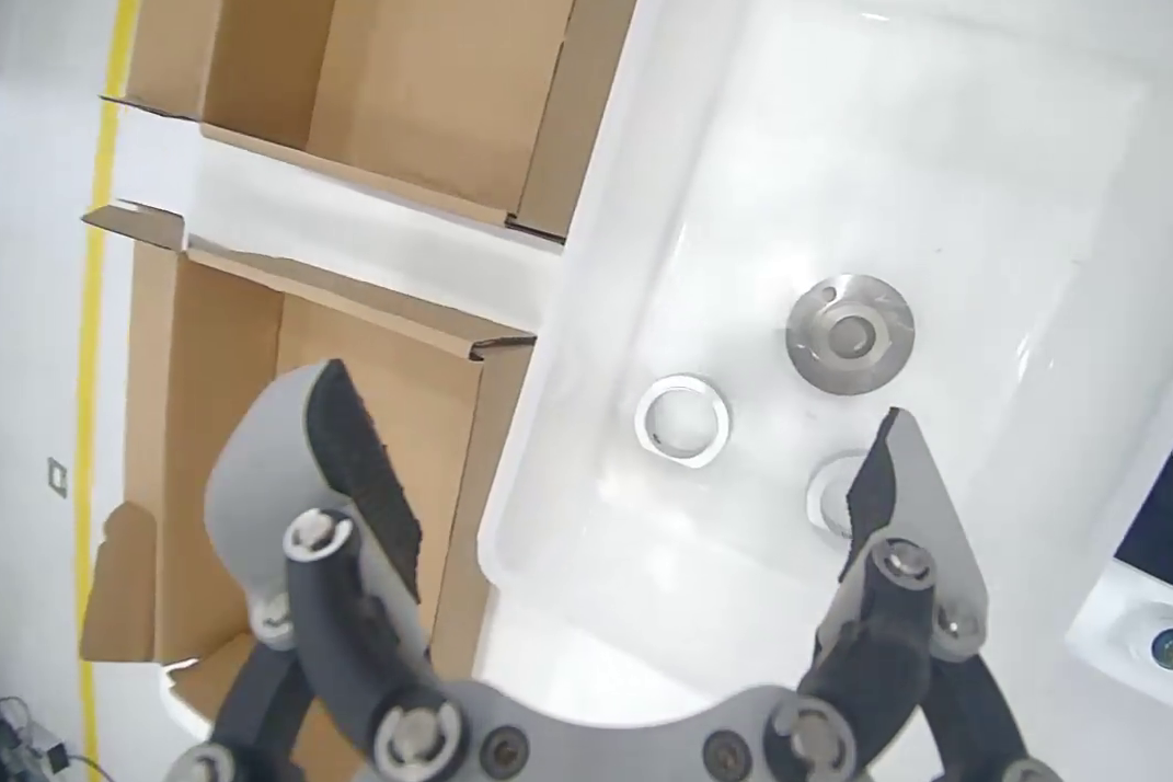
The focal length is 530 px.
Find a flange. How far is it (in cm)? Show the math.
Position in the image: (849, 334)
Endpoints: (793, 363), (908, 305)
Span in the image = √((908 − 793)² + (363 − 305)²) = 129 px
Physical span ≈ 5.6 cm
Distance from the camera = focal length × physical span ÷ span in the image = 530 × 5.6 ÷ 129 = 23.0 cm
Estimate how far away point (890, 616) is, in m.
0.074
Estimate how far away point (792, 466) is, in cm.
26.6
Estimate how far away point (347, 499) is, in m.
0.084
